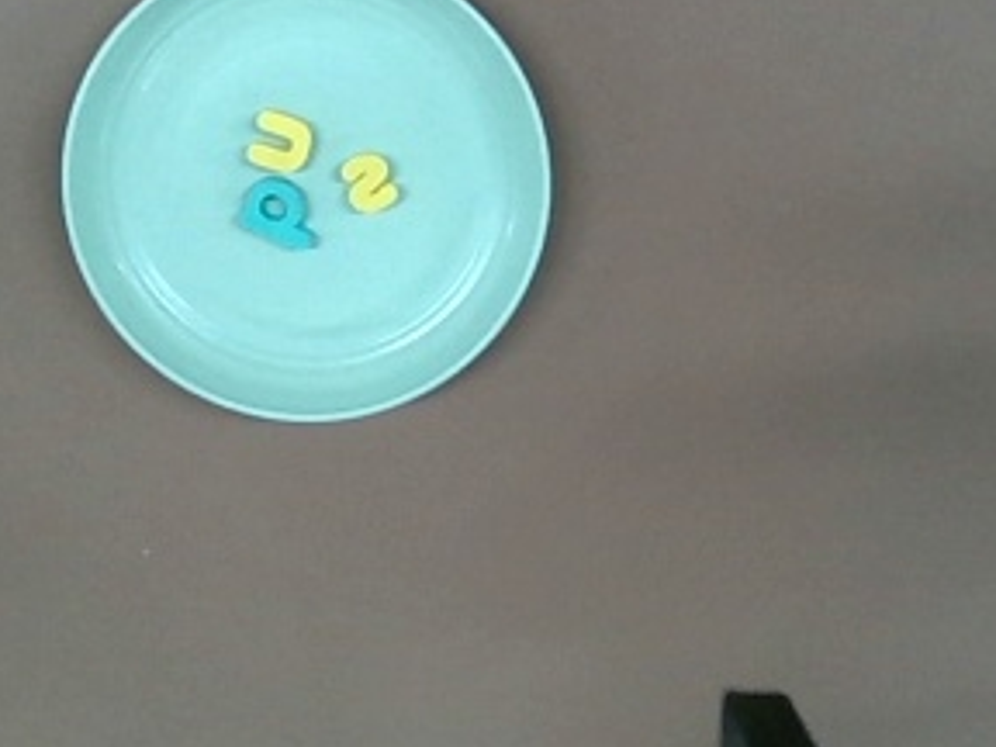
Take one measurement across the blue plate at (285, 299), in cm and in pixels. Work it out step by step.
Real size ≈ 19.8 cm
Edge pixels: (63, 181), (548, 181)
Apparent size = 548 - 63 = 485 px
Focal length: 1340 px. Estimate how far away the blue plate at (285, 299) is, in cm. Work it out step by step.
Distance from the camera = focal length * real size / apparent size = 1340 * 19.8 / 485 = 54.7 cm
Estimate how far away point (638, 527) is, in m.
0.60
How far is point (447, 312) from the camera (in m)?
0.57
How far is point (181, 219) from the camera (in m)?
0.56
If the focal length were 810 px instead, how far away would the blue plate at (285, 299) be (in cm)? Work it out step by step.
Distance from the camera = focal length * real size / apparent size = 810 * 19.8 / 485 = 33.1 cm
